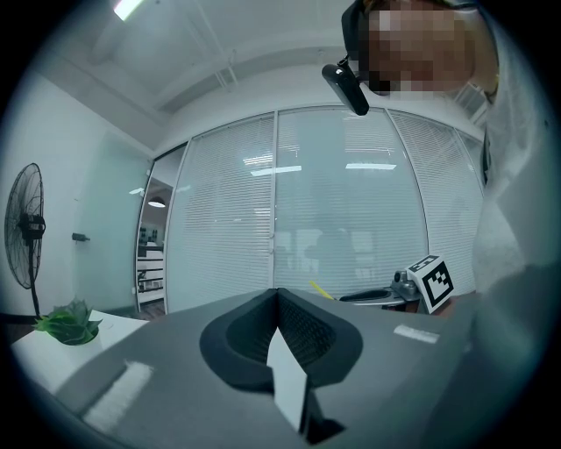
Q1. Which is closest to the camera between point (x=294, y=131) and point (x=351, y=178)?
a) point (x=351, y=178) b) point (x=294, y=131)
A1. a)

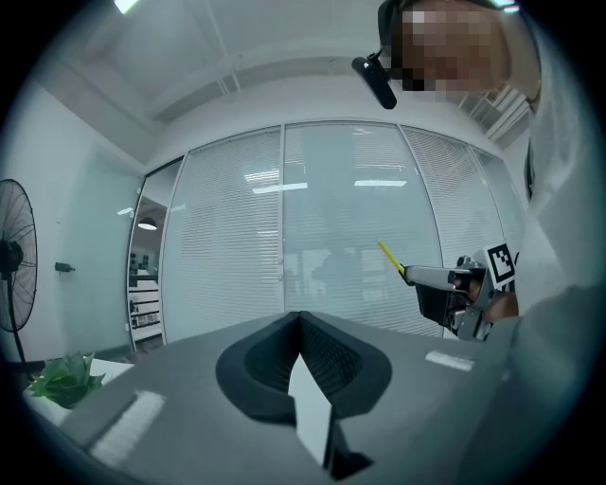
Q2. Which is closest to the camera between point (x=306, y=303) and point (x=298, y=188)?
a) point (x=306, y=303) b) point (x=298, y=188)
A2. a)

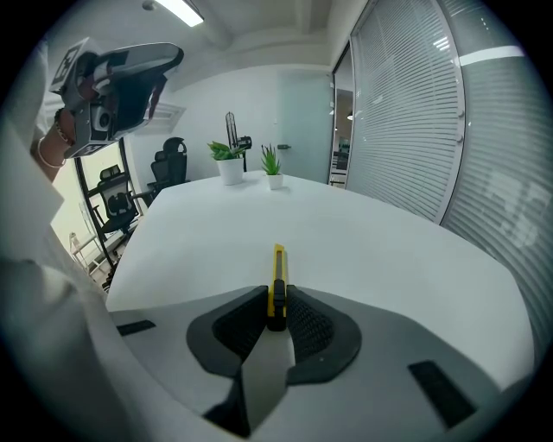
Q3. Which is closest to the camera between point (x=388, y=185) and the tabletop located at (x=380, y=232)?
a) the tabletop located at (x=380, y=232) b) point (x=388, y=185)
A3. a)

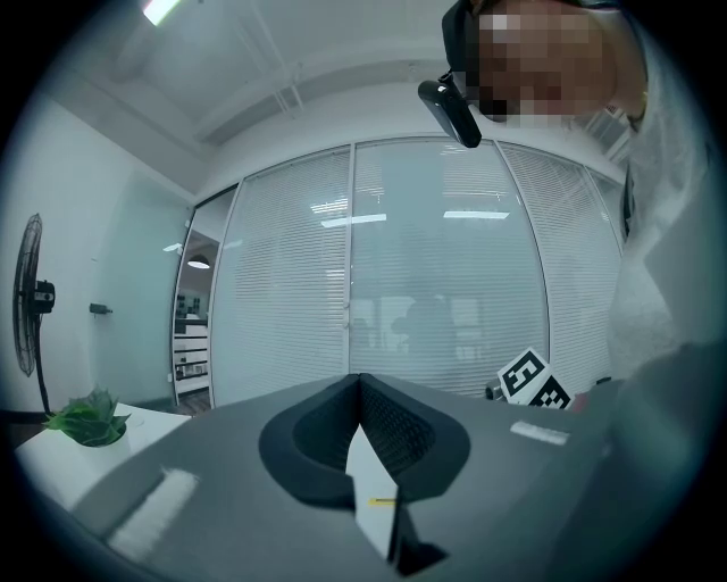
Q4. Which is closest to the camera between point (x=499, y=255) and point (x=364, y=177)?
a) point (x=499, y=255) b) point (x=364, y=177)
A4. a)

